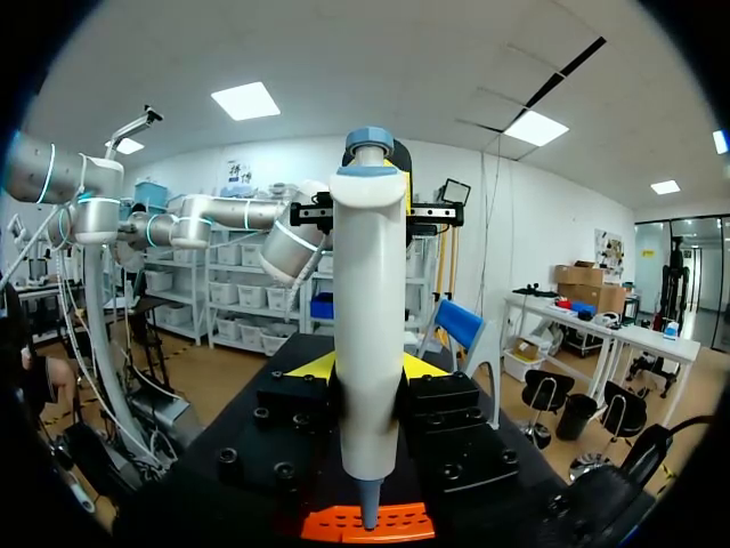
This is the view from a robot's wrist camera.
Report the depth value at the spot at <325, 317>. In centimeters, please.
Answer: Looks like 217 centimetres.
Report the depth value at the spot at <572, 276>. In centimeters, please.
Answer: Close to 241 centimetres.
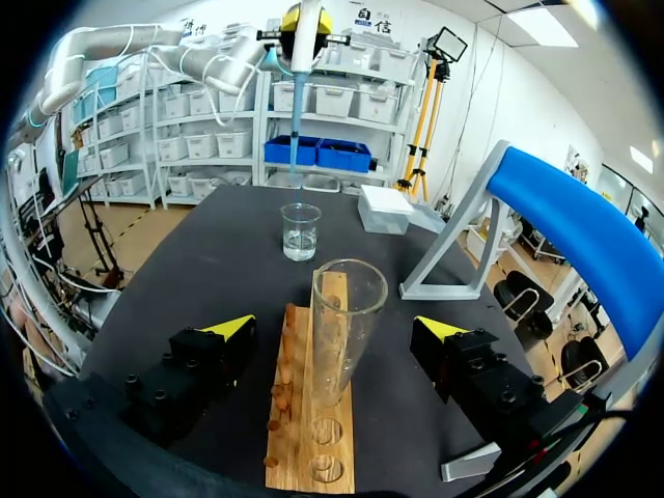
Report the depth value at the spot at <437, 116>. In centimeters, please.
Answer: Looks like 187 centimetres.
Report the depth value at the spot at <422, 76>. In centimeters, please.
Answer: Close to 129 centimetres.
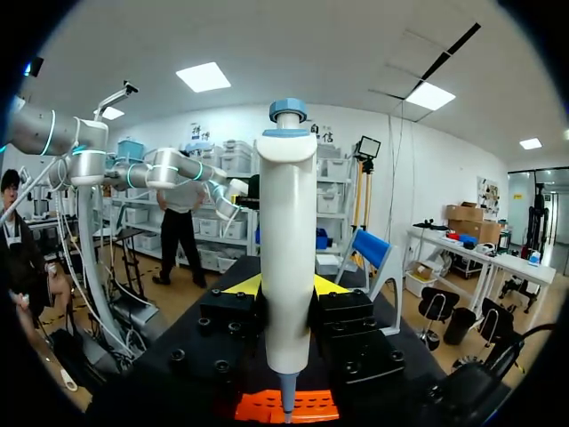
Report the depth value at the spot at <388, 294>. In centimeters, please.
Answer: Looks like 196 centimetres.
Report the depth value at the spot at <433, 267>. In centimeters, please.
Answer: Close to 206 centimetres.
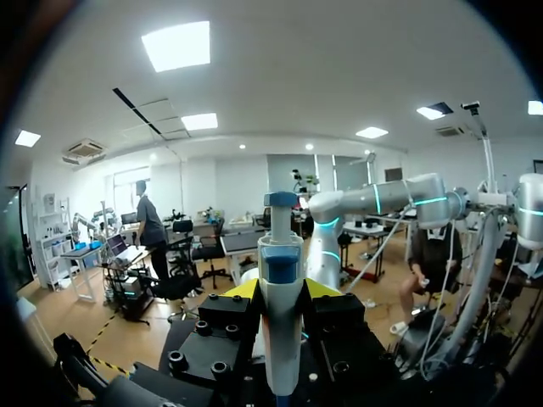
Report the depth value at the spot at <384, 140>. In centimeters, please.
Answer: Looks like 420 centimetres.
Report the depth value at the spot at <148, 267>. In centimeters, please.
Answer: Close to 222 centimetres.
